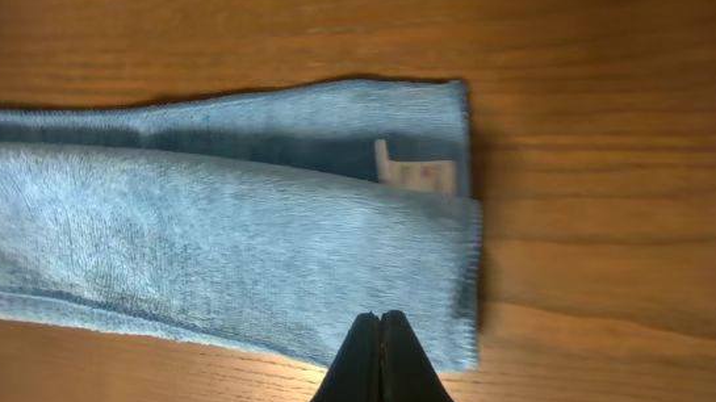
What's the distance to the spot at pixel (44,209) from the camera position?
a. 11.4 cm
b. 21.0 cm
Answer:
b
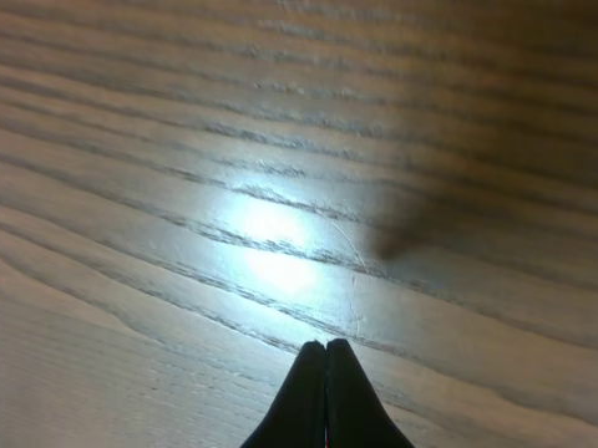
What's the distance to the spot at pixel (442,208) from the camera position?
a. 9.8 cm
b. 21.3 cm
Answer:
a
